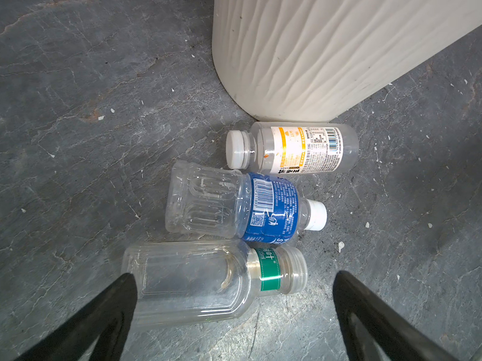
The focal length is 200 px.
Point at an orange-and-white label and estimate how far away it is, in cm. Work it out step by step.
Location: (307, 147)
Edges: (306, 127), (306, 172)
Size in pixels = 172 - 127 = 45 px
Actual size ≈ 4.6 cm
Distance = focal length × actual size / size in pixels = 200 × 4.6 / 45 = 20.4 cm
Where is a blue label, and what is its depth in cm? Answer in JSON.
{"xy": [273, 221], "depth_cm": 18.1}
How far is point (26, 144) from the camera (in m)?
0.204
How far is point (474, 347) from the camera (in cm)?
26.7
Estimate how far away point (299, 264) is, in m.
0.193
